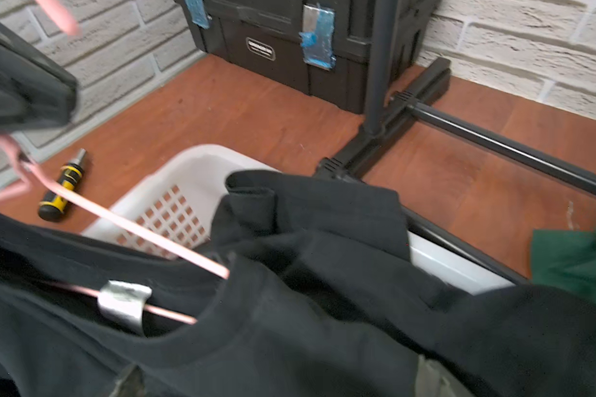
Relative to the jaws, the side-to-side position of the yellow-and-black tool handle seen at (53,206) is 29.3 cm left.
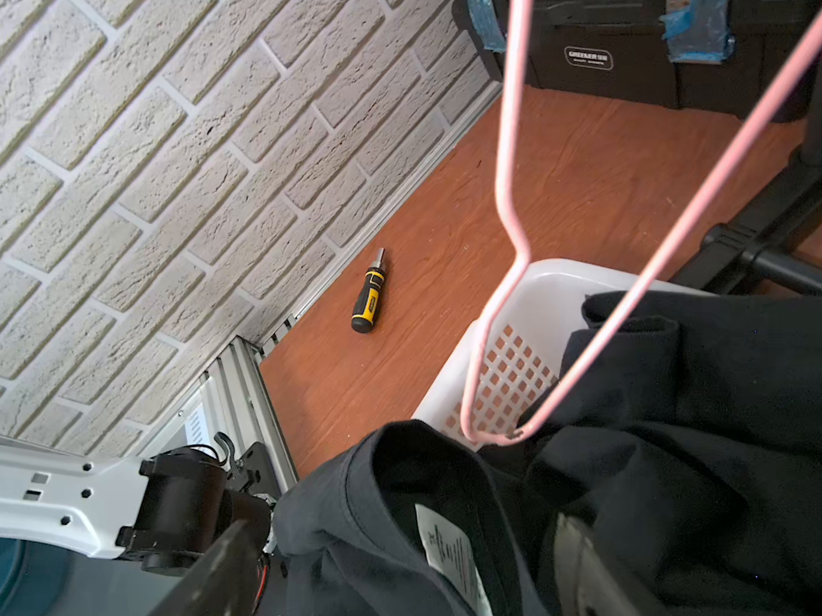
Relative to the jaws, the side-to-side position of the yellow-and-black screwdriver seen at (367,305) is 5.4 cm left.
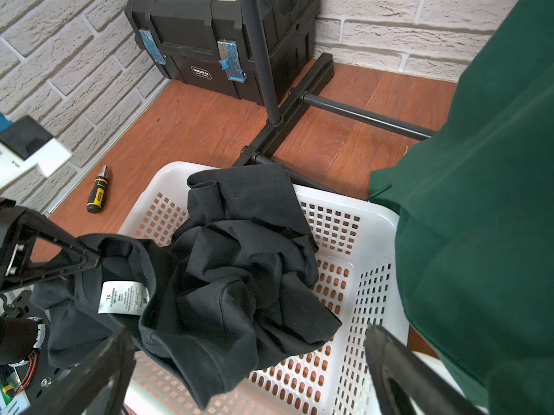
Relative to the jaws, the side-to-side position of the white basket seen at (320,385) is 8.0 cm right.
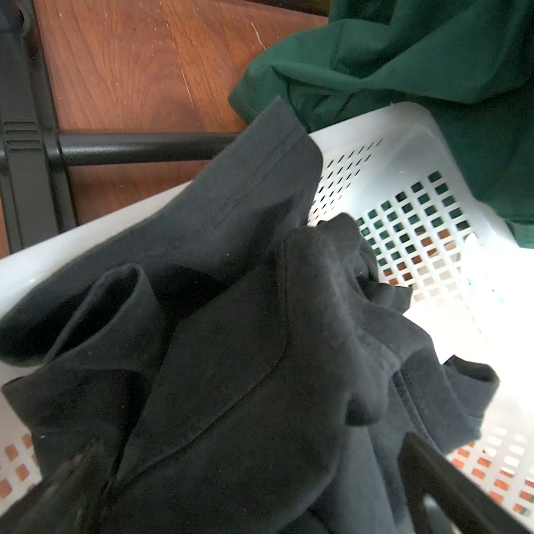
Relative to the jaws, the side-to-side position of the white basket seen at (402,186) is 12.0 cm right.
